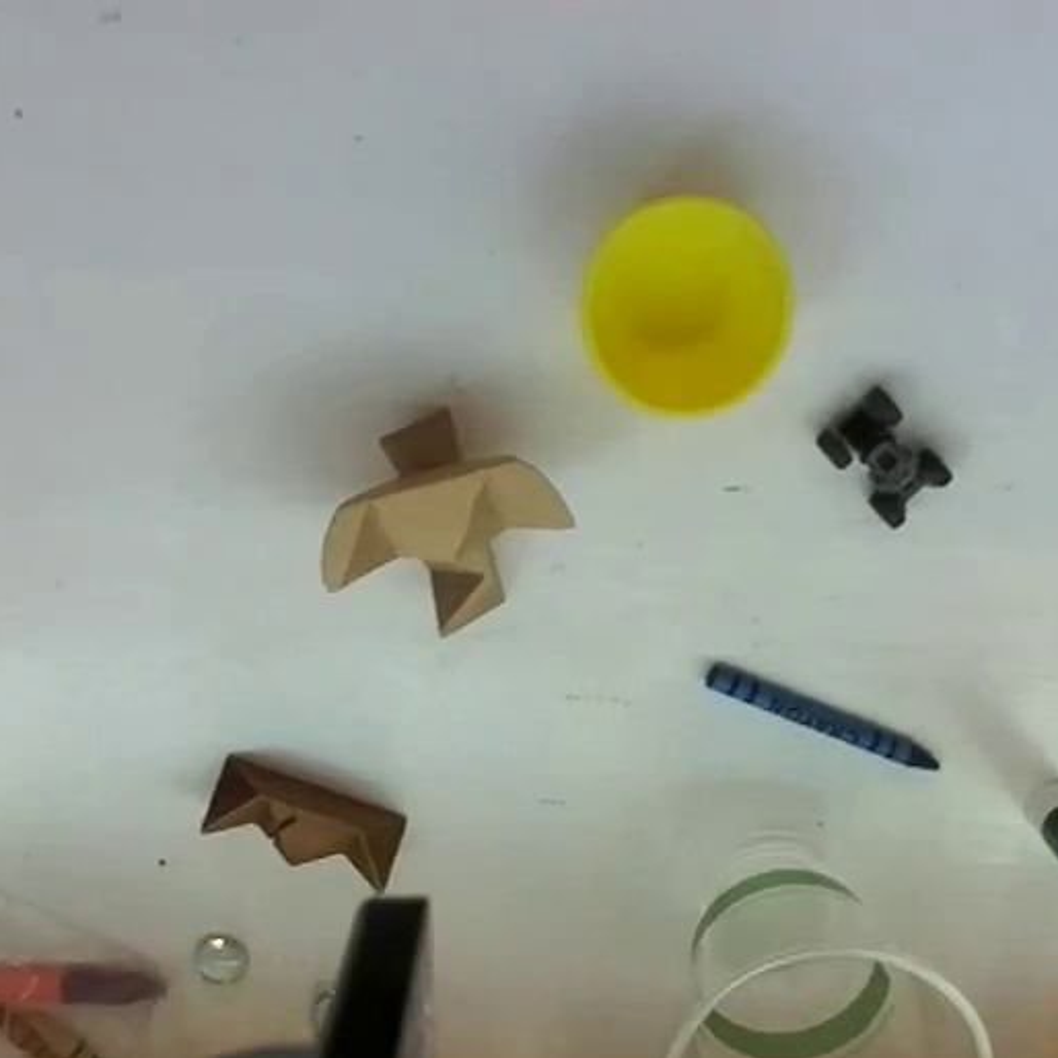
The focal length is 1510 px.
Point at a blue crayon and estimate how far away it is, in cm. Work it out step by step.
Location: (727, 682)
Opposite edges: (707, 671), (938, 764)
Size in pixels = √((938 − 707)² + (764 − 671)²) = 249 px
Physical size ≈ 8.4 cm
Depth = focal length × physical size / size in pixels = 1510 × 8.4 / 249 = 50.9 cm
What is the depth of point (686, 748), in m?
0.503
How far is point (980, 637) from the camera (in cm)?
49.0
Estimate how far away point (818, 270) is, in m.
0.444
